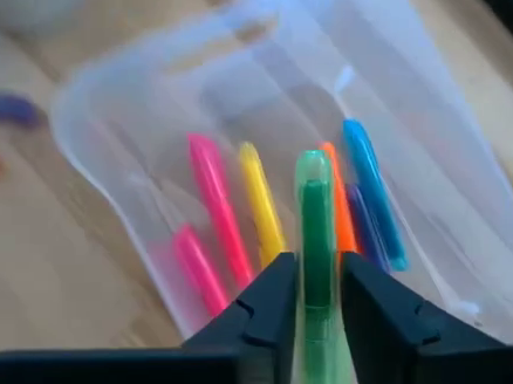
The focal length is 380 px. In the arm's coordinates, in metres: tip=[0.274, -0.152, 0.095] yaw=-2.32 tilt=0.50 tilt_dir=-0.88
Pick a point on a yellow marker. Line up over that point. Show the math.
Yellow marker: pixel (258, 190)
Spot straight below the gripper: (320, 266)
Error right in the image ≈ -0.018 m
Error up in the image ≈ 0.037 m
Image right, in the arm's axes = (cos(yaw), sin(yaw)) = (cos(-2.32), sin(-2.32)) = (-0.681, -0.732)
Image up, in the arm's axes = (-sin(yaw), cos(yaw)) = (0.732, -0.681)
Move = error right × image right + error up × image up = -0.018 × (-0.681, -0.732) + 0.037 × (0.732, -0.681) = (0.039, -0.012) m
New position = tip + move = (0.274, -0.152) + (0.039, -0.012) = (0.313, -0.164) m
Distance to move = √(0.039² + (-0.012)²) = 0.041 m
Lined up already (within 0.02 m)? 0.041 ≥ 0.02, so no
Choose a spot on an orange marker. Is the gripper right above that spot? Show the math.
Orange marker: pixel (346, 230)
Spot straight below the gripper: (320, 266)
Error right in the image ≈ 0.029 m
Error up in the image ≈ 0.017 m
Image right, in the arm's axes = (cos(yaw), sin(yaw)) = (cos(-2.32), sin(-2.32)) = (-0.681, -0.732)
Image up, in the arm's axes = (-sin(yaw), cos(yaw)) = (0.732, -0.681)
Move = error right × image right + error up × image up = 0.029 × (-0.681, -0.732) + 0.017 × (0.732, -0.681) = (-0.007, -0.033) m
New position = tip + move = (0.274, -0.152) + (-0.007, -0.033) = (0.267, -0.185) m
Distance to move = √((-0.007)² + (-0.033)²) = 0.034 m
Lined up (within 0.02 m)? 0.034 ≥ 0.02, so no
